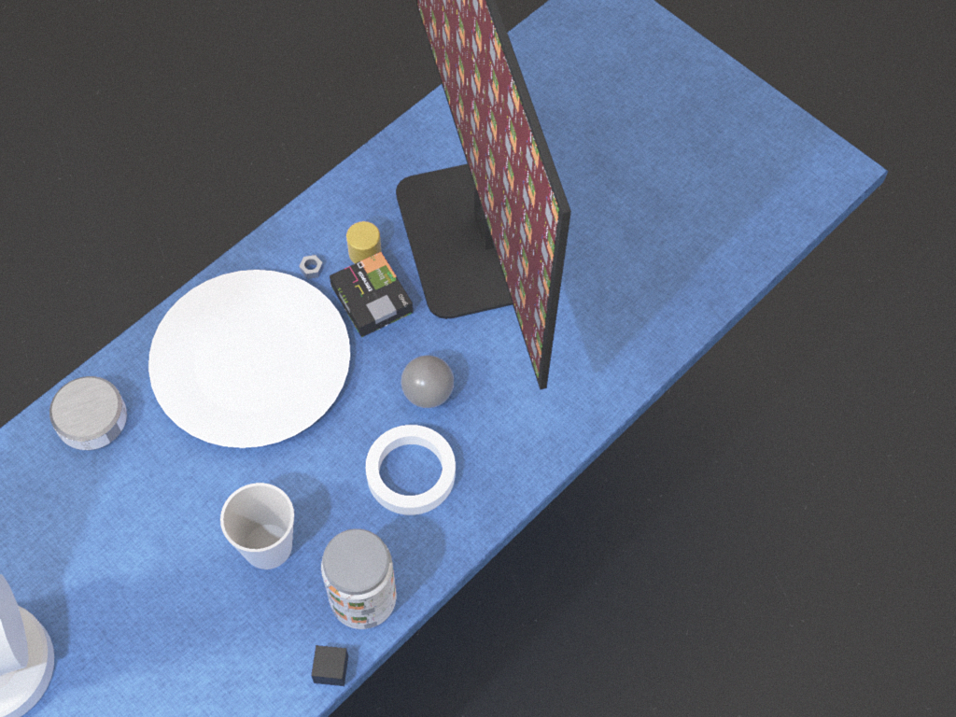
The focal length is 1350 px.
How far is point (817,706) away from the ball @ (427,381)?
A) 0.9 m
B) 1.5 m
A)
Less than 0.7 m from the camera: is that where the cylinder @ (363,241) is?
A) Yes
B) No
B)
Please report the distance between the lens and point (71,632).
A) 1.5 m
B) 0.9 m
A)
